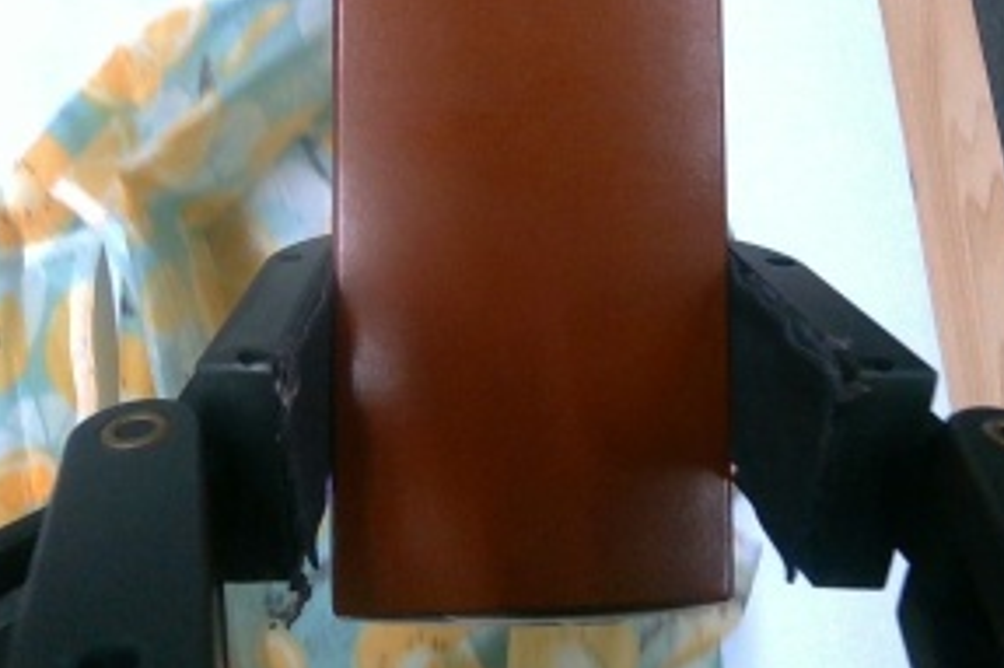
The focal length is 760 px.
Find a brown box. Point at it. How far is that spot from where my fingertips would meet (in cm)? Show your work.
Where the fingertips would meet: at (510, 306), depth ≈ 11.2 cm
Brown box: at (533, 194), depth ≈ 9.0 cm
Ahead = object depth − fingertip depth = 9.0 − 11.2 = -2.2 cm
Right of the fingertips ≈ 0.1 cm
Down from the fingertips ≈ -1.4 cm
Straight-line distance = √(ahead² + right² + down²) = √((-2.2)² + 0.1² + (-1.4)²) = 2.6 cm
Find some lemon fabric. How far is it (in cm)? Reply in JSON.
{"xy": [131, 243], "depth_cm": 19.4}
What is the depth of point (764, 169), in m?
0.333
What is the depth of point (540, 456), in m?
0.087
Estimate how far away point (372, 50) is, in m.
0.091
